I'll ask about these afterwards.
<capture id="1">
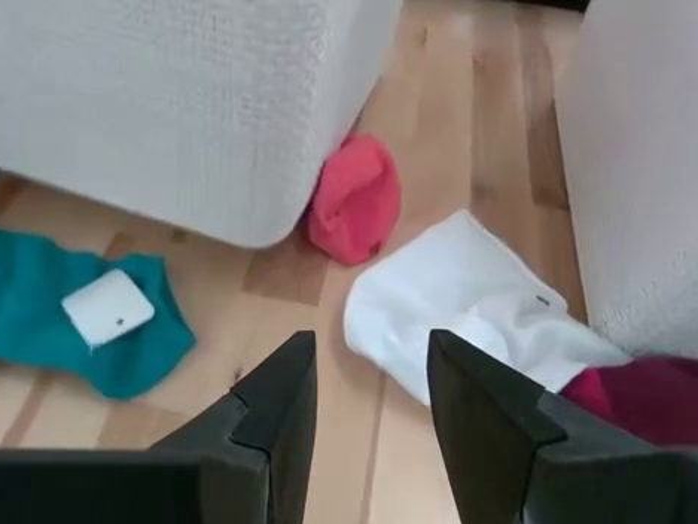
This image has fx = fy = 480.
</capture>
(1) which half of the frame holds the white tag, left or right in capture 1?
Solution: left
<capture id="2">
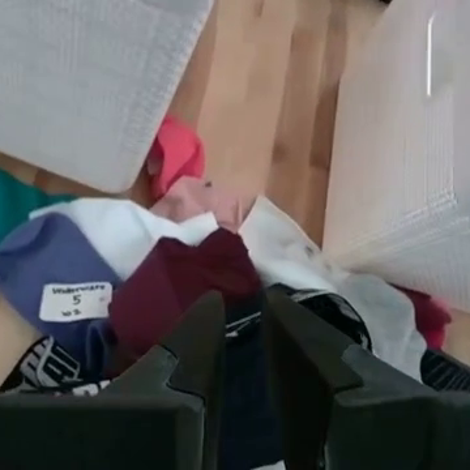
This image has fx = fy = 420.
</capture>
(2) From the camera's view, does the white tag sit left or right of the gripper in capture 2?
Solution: left
